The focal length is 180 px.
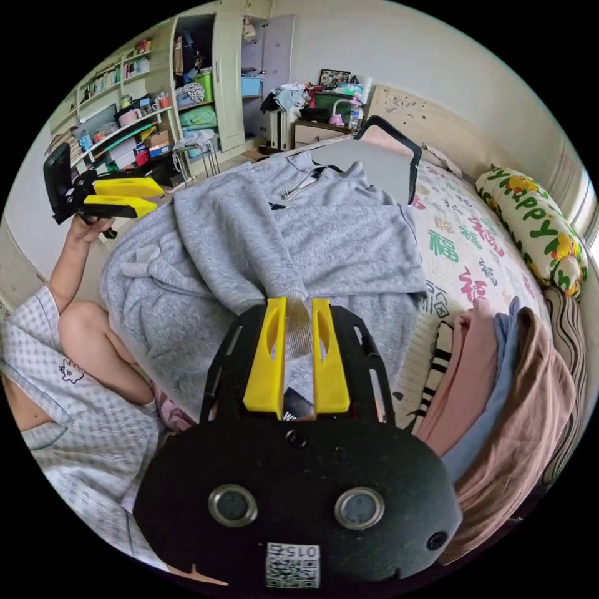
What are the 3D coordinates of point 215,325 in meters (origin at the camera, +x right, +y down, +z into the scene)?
(-0.124, 0.029, 0.235)

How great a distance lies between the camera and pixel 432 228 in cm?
42.3

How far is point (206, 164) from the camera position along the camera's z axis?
1.64m

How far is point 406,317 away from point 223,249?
32.5cm

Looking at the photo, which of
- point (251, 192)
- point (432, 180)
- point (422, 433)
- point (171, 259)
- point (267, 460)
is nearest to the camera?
point (267, 460)

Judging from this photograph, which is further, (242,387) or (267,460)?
(242,387)

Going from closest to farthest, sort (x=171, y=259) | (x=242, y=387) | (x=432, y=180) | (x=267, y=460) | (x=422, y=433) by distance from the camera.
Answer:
(x=267, y=460)
(x=242, y=387)
(x=422, y=433)
(x=171, y=259)
(x=432, y=180)

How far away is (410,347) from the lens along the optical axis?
25.5cm

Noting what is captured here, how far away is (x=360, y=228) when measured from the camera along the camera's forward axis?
1.143ft

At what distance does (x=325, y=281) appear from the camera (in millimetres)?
257

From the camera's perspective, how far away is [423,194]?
55.9 cm

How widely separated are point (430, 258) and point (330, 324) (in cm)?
41.7

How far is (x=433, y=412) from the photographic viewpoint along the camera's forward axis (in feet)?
0.63

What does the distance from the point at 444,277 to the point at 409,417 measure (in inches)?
12.47

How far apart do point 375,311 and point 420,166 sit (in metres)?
1.42

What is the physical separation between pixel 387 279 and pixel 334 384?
246 mm

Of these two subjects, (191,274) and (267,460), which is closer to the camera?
(267,460)

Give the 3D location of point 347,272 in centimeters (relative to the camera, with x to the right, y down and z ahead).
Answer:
(7.3, -5.3, 27.2)

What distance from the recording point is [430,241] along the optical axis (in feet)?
1.28

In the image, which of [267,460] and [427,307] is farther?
[427,307]

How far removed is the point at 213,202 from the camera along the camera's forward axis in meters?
0.36

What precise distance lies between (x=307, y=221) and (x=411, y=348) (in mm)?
311

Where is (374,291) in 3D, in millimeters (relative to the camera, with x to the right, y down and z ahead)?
(112, -22, 259)
